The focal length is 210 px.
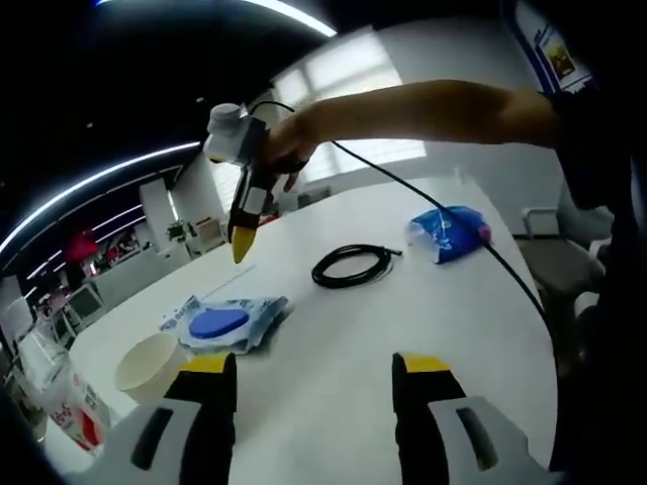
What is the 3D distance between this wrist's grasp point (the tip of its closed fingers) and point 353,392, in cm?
6.7

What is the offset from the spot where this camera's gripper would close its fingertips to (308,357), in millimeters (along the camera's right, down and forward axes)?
(-8, 50, 71)

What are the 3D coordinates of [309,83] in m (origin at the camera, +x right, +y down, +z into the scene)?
(-0.132, -2.296, 2.176)

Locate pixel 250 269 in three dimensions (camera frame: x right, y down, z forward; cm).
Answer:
(-17.2, 3.4, 51.2)

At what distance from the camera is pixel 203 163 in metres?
4.301

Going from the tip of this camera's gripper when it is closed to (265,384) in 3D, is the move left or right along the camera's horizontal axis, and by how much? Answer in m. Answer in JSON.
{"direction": "left", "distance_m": 0.049}

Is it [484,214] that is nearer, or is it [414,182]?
[484,214]

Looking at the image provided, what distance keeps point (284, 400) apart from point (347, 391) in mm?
54

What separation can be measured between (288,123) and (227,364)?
252mm

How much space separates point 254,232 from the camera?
0.262 m

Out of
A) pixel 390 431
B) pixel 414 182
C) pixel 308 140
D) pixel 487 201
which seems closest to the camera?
pixel 390 431

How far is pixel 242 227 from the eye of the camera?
255 millimetres

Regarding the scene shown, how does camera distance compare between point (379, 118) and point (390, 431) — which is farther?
point (379, 118)

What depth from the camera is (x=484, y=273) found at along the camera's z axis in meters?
0.219

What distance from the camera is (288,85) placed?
7.692 feet

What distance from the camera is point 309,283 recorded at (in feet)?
1.153

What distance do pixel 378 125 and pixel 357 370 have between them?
256 mm

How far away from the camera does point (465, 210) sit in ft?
0.979

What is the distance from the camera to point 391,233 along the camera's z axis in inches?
18.11

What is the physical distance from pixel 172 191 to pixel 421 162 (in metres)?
6.494

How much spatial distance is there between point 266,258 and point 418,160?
6.668 ft

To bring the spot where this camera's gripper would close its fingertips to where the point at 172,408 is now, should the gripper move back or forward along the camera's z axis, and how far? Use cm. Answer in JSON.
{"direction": "back", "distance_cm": 7.7}

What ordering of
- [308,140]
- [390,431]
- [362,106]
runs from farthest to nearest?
[308,140], [362,106], [390,431]

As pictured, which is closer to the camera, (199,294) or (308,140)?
(308,140)

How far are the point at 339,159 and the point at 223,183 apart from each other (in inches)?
113.14

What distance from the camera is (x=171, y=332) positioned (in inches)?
10.52

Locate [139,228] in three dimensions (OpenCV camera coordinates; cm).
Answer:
(-477.5, -70.9, 414.2)
